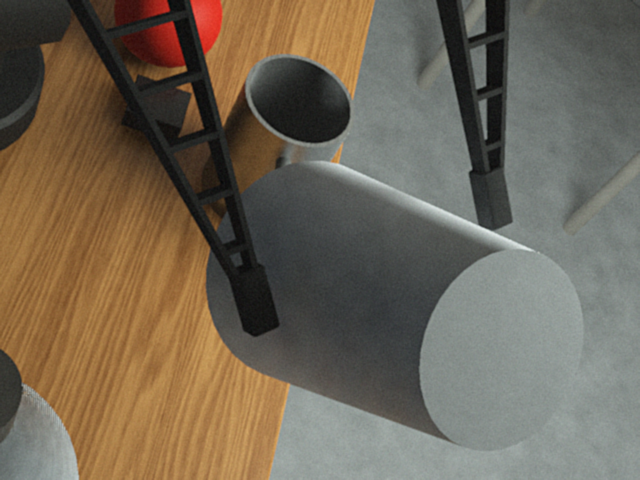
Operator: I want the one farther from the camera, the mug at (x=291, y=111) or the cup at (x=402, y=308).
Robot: mug
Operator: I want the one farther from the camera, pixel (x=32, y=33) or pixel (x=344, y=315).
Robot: pixel (x=32, y=33)
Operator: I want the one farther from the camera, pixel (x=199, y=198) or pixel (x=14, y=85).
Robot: pixel (x=14, y=85)
